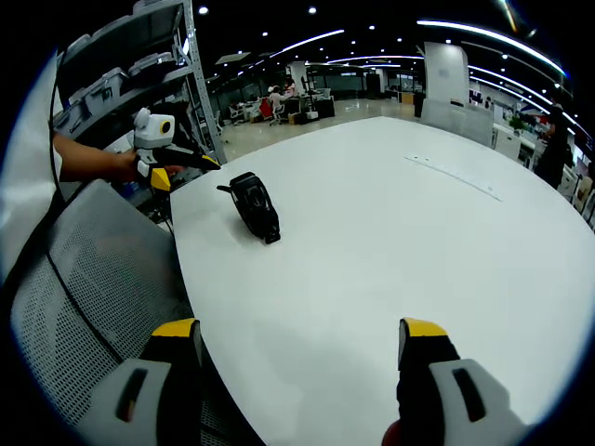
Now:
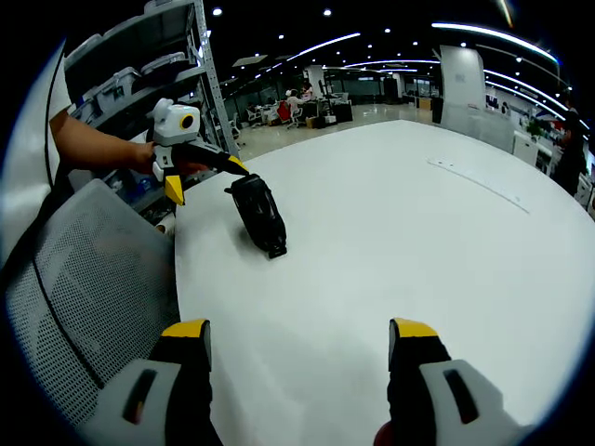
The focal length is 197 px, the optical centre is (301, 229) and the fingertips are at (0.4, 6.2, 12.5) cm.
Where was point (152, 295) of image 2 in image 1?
[160, 287]
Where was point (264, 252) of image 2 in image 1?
[260, 239]
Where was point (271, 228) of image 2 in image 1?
[266, 218]
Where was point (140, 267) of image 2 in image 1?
[146, 261]
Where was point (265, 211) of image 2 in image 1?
[262, 204]
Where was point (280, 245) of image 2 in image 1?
[275, 232]
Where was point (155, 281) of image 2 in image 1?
[161, 274]
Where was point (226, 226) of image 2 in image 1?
[221, 217]
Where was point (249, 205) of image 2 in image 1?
[248, 199]
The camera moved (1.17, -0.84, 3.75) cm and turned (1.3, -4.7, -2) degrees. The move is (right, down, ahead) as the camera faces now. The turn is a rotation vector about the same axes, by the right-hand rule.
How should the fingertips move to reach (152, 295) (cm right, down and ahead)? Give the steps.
In image 1: (160, 287)
Lens distortion: too large to triangulate
Depth by eye ≈ 19.6 cm
Right of the camera ≈ -19.7 cm
Down from the camera ≈ 8.7 cm
Offset = (right, down, depth) − fingertips = (-19.7, 8.7, 19.6) − (0.4, 6.2, 12.5) = (-20.1, 2.5, 7.1) cm
Between the fingers? no
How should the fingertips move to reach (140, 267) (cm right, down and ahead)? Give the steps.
In image 1: (146, 261)
Lens distortion: too large to triangulate
Depth by eye ≈ 20.4 cm
Right of the camera ≈ -22.5 cm
Down from the camera ≈ 5.2 cm
Offset = (right, down, depth) − fingertips = (-22.5, 5.2, 20.4) − (0.4, 6.2, 12.5) = (-22.9, -1.0, 7.9) cm
Between the fingers? no
